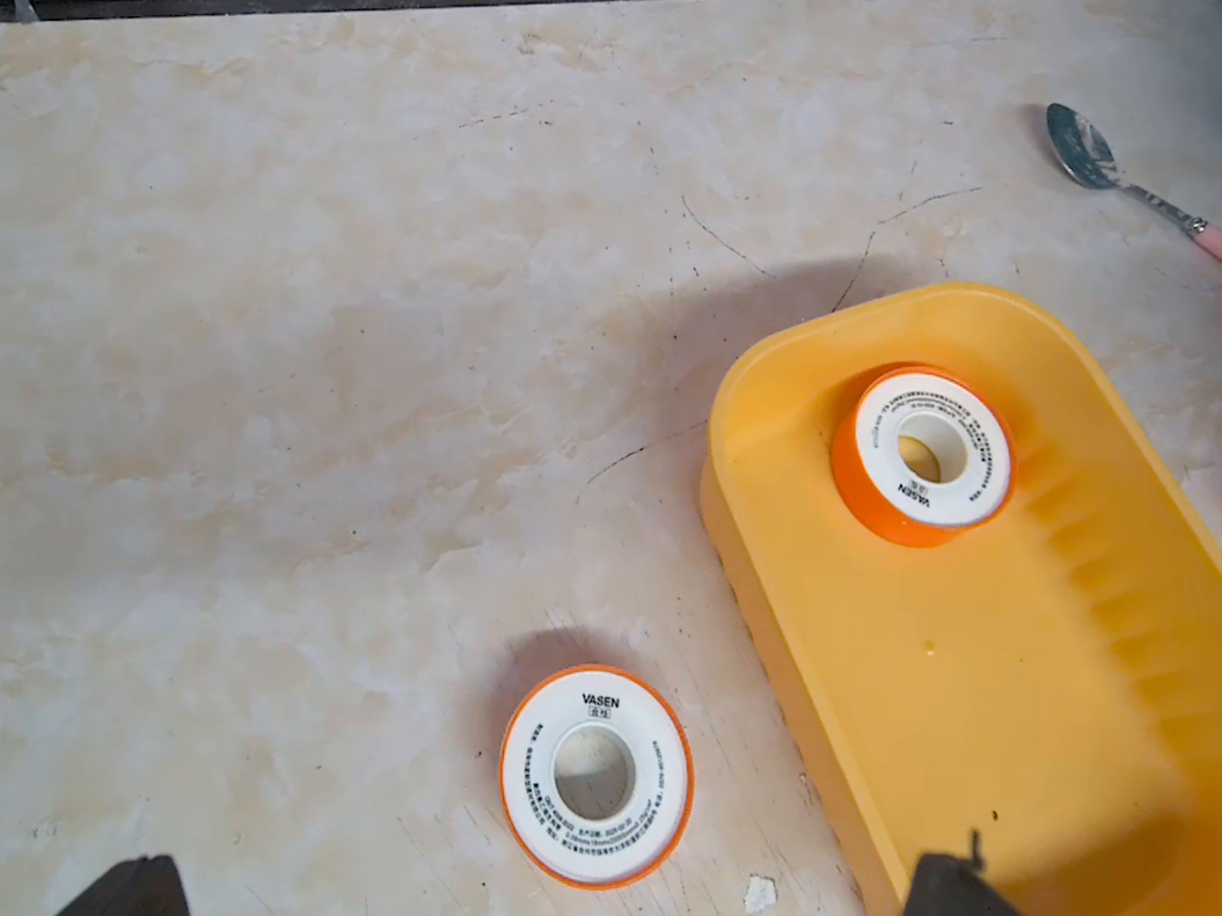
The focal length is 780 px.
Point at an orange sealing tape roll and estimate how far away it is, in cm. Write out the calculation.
Pixel: (923, 452)
Opposite edges: (871, 529), (974, 394)
Apparent span = sqrt((974 - 871)^2 + (529 - 394)^2) = 170 px
Actual span: about 7.2 cm
Distance from the camera = focal length * actual span / apparent span = 780 * 7.2 / 170 = 33.0 cm
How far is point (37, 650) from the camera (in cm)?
31.1
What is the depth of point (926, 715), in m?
0.310
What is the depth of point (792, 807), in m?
0.300
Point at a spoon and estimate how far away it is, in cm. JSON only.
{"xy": [1085, 158], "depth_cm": 41.2}
